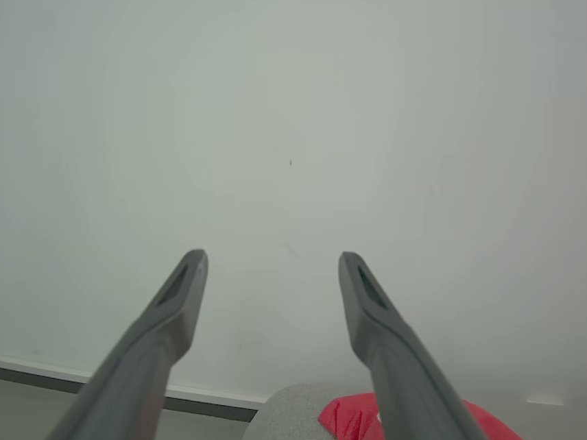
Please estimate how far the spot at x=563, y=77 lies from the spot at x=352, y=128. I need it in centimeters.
32.2 cm.

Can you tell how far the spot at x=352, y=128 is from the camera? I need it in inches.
21.9 in.

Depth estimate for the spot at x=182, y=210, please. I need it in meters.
0.608 m.

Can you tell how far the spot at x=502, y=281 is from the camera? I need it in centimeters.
61.8 cm.

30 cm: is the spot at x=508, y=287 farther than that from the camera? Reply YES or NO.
YES.

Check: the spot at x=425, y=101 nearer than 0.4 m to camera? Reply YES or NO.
NO.

